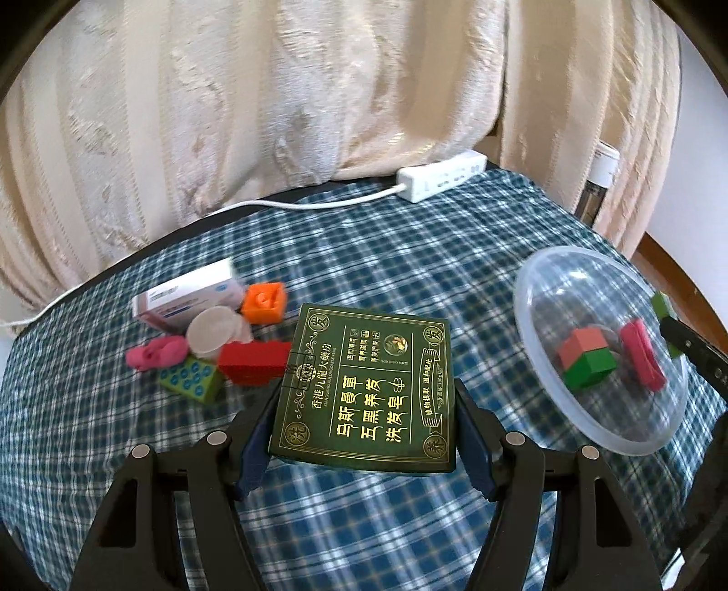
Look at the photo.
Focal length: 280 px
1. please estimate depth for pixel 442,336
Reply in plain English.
I'd say 0.114m.
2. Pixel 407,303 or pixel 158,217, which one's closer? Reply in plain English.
I'd say pixel 407,303.
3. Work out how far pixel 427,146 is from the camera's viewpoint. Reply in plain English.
0.330m from the camera.
